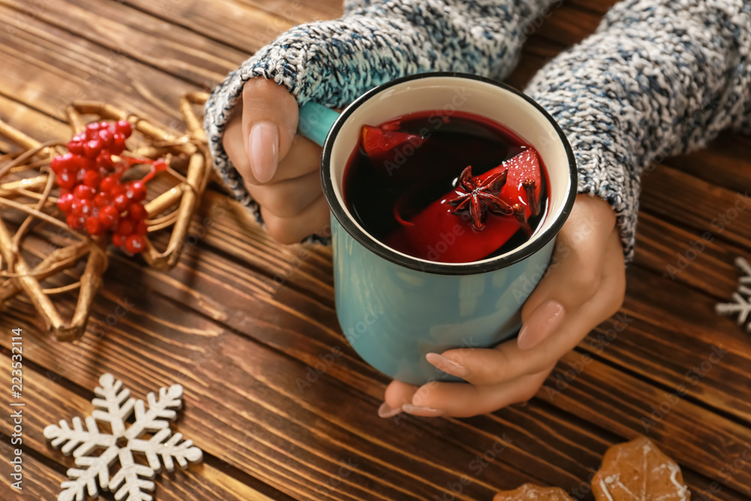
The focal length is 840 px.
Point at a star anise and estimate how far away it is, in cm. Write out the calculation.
Position in the image: (481, 197)
Edge pixels: (456, 193), (513, 207)
Size in pixels = sqrt((513 - 456)^2 + (207 - 193)^2) = 59 px
Physical size: about 2.0 cm
Depth = focal length * physical size / size in pixels = 840 * 2.0 / 59 = 28.5 cm
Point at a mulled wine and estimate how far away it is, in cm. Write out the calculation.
Position in the image: (446, 186)
Edge pixels: (344, 174), (547, 198)
Size in pixels = sqrt((547 - 344)^2 + (198 - 174)^2) = 204 px
Physical size: about 7.3 cm
Depth = focal length * physical size / size in pixels = 840 * 7.3 / 204 = 30.1 cm
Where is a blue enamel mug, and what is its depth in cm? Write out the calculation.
Position in the image: (418, 287)
Edge pixels: (414, 384), (456, 73)
Size in pixels = sqrt((456 - 414)^2 + (384 - 73)^2) = 314 px
Physical size: about 10.9 cm
Depth = focal length * physical size / size in pixels = 840 * 10.9 / 314 = 29.2 cm
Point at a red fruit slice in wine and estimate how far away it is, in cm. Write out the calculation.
Position in the image: (459, 229)
Edge pixels: (407, 253), (541, 176)
Size in pixels = sqrt((541 - 407)^2 + (253 - 176)^2) = 155 px
Physical size: about 5.3 cm
Depth = focal length * physical size / size in pixels = 840 * 5.3 / 155 = 28.7 cm
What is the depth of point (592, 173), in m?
0.334
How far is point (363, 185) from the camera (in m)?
0.303
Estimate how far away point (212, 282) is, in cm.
39.9
